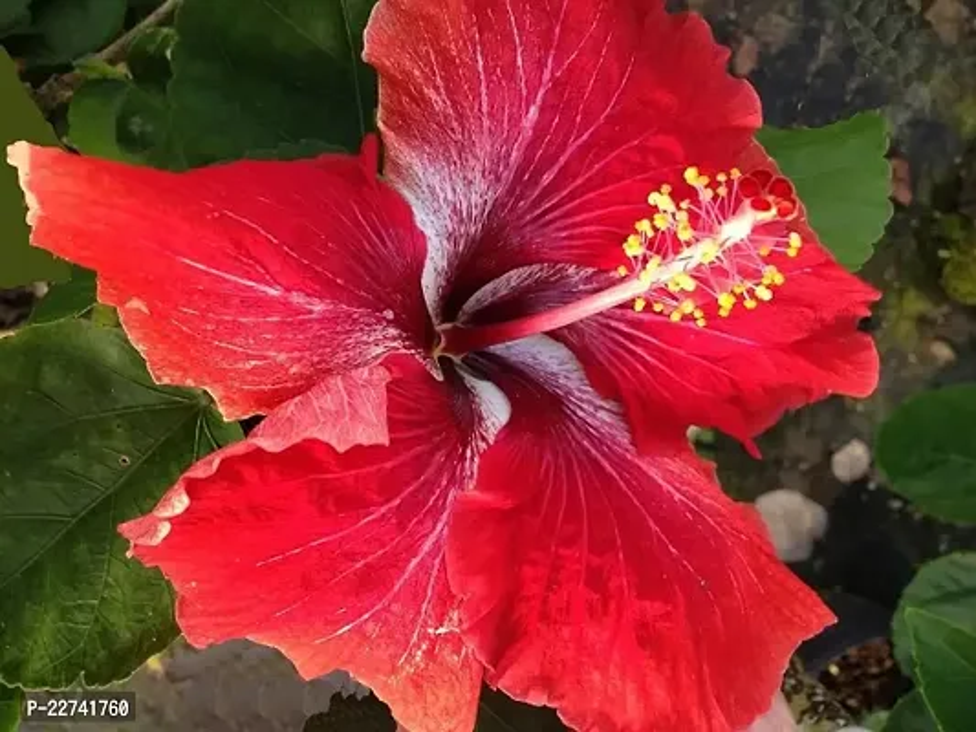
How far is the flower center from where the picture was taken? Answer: The depth at the flower center is 11.5 inches.
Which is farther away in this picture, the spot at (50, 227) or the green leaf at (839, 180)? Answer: As for the spot at (50, 227) and the green leaf at (839, 180), the farther away is the green leaf at (839, 180).
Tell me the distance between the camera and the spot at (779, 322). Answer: Looking through the camera, the spot at (779, 322) is about 12.0 inches away.
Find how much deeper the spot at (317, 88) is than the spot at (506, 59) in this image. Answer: Relative to the spot at (506, 59), the spot at (317, 88) is further back by 1.9 inches.
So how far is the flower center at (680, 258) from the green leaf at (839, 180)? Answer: Straight-line distance, the flower center at (680, 258) to the green leaf at (839, 180): 3.8 inches.
